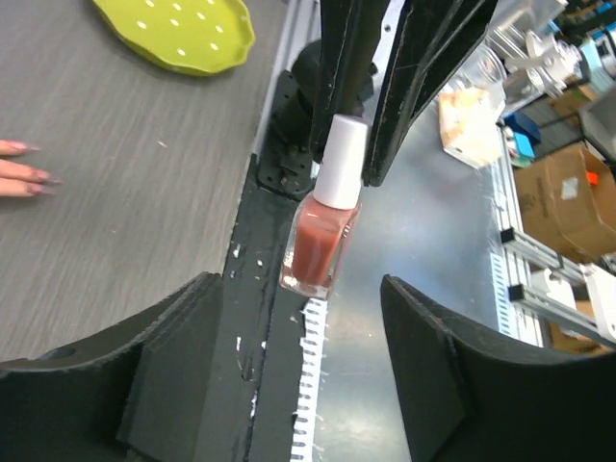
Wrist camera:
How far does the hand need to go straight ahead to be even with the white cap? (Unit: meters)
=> Looks like 0.012 m.
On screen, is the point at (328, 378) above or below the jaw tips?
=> The point at (328, 378) appears below the jaw tips in the picture.
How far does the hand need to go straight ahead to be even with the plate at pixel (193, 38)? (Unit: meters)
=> Looks like 0.399 m.
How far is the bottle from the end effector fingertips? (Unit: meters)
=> 0.034 m.
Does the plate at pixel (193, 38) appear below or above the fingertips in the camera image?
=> The plate at pixel (193, 38) appears above the fingertips in the camera image.
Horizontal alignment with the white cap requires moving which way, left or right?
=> Right, that's it.
